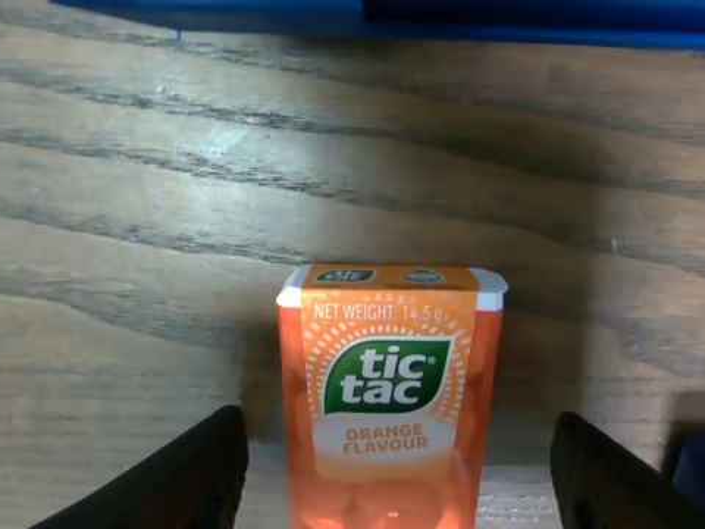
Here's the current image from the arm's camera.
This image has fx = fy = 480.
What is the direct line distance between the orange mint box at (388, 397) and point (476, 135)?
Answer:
4.9 centimeters
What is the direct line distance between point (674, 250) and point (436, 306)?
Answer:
5.3 centimeters
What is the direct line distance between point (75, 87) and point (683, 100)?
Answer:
10.8 centimeters
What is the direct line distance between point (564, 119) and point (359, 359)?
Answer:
5.6 centimeters
